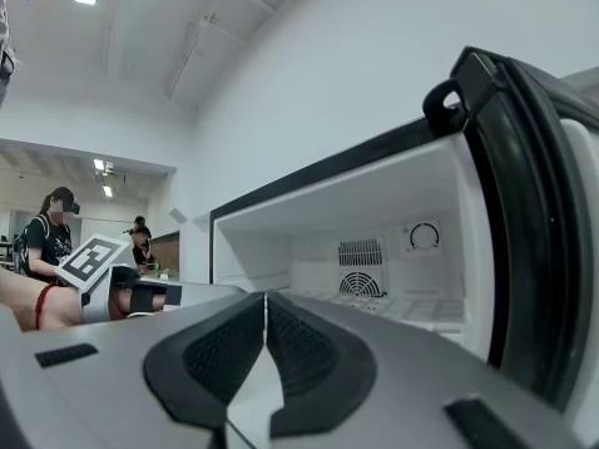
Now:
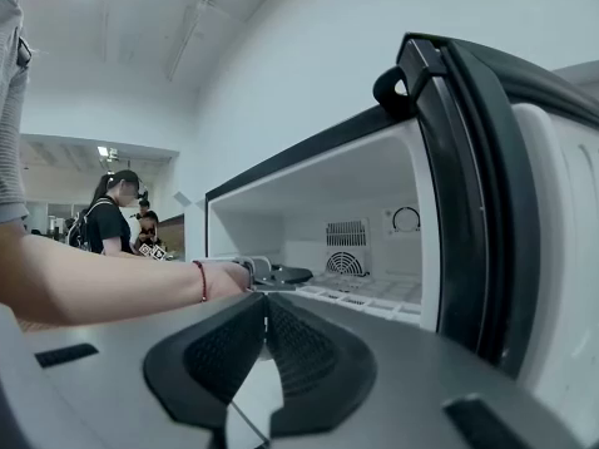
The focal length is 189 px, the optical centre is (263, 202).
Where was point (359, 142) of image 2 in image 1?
[400, 156]
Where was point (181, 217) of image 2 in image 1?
[176, 234]
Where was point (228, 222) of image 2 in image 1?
[234, 242]
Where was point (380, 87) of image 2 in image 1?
[430, 100]
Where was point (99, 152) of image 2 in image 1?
[95, 165]
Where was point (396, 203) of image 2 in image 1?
[414, 220]
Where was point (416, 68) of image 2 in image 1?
[481, 82]
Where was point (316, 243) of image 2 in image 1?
[328, 264]
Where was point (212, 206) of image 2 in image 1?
[218, 224]
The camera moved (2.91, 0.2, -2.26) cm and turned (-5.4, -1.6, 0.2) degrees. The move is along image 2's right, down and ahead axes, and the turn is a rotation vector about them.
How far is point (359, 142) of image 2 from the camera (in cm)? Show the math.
Match in image 1: (400, 156)
Lens distortion: too large to triangulate
Estimated depth ~ 13.5 cm
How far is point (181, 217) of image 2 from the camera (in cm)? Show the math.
Match in image 1: (176, 234)
Lens distortion: small
With the camera's turn undone = (176, 234) rotated by (5.4, 1.6, -0.2) degrees = (183, 216)
Parallax in x = 183 - 181 = 2 px, too small to triangulate
Estimated depth ~ 257.8 cm
